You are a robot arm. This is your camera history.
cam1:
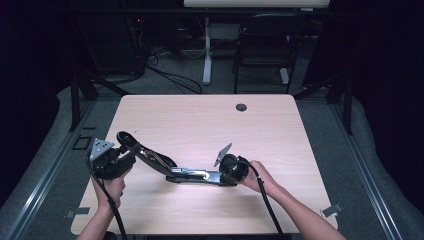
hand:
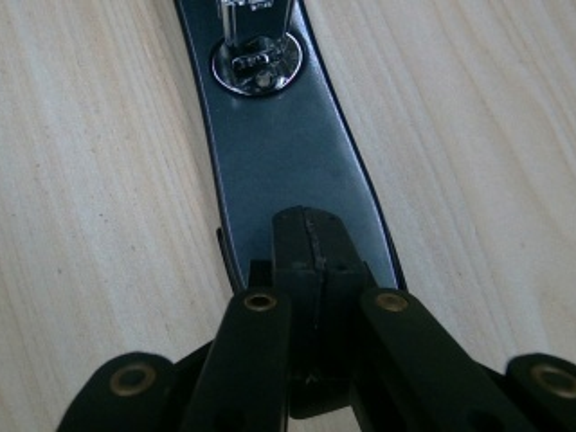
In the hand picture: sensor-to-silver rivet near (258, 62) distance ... 4.5 inches
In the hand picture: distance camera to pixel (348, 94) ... 5.4 inches
